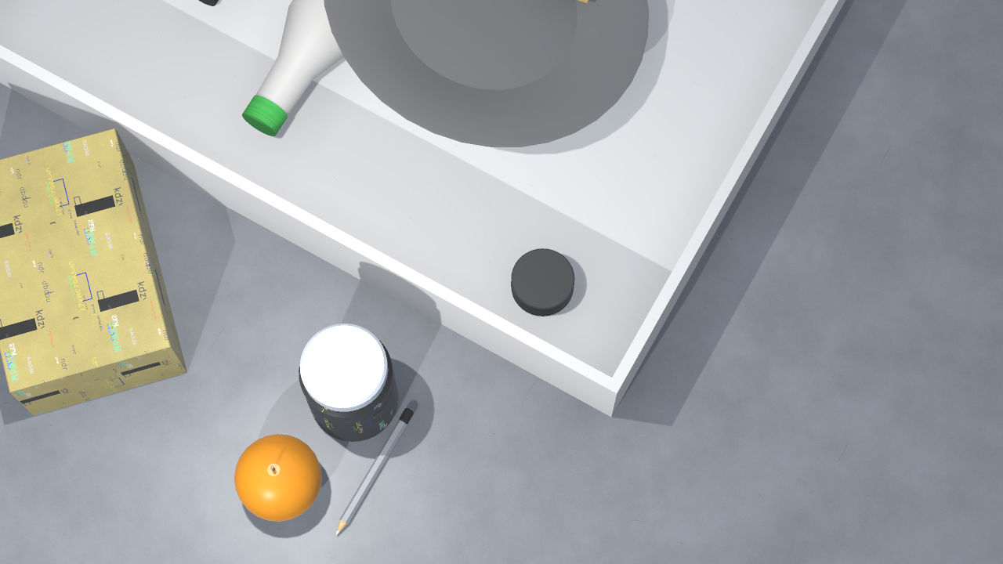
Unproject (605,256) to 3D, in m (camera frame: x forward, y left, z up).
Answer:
(1.480, -0.079, 0.019)

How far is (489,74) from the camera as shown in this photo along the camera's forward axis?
57.89 inches

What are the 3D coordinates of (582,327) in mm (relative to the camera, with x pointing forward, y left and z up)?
(1464, -61, -34)

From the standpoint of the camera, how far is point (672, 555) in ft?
4.647

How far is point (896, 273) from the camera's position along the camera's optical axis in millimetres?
1478

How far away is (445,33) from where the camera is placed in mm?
1475

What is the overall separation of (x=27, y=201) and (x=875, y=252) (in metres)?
0.637

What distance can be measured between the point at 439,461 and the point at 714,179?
30.5 cm

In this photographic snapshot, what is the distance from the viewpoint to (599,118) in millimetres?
1513

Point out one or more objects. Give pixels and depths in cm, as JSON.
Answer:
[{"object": "cylinder", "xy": [542, 282], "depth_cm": 145.2}, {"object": "jar", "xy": [349, 382], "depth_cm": 134.6}]

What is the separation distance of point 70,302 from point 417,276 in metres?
0.249

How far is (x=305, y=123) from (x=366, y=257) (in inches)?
6.30

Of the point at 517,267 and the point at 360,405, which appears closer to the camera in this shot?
the point at 360,405

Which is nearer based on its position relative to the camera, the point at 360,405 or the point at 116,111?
the point at 360,405

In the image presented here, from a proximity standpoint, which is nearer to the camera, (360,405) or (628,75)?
(360,405)

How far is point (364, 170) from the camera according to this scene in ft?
4.923

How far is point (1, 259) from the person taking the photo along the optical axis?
1.403 metres

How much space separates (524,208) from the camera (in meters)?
1.491
